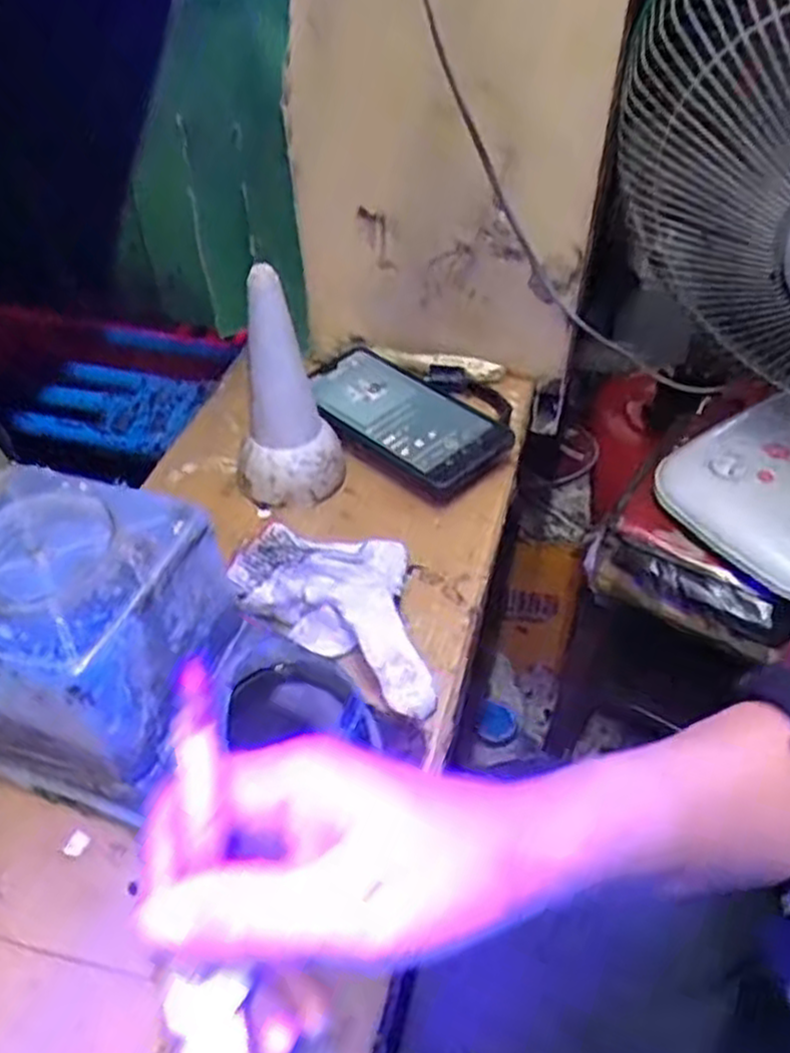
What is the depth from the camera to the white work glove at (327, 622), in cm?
44.3
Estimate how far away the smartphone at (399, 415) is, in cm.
55.0
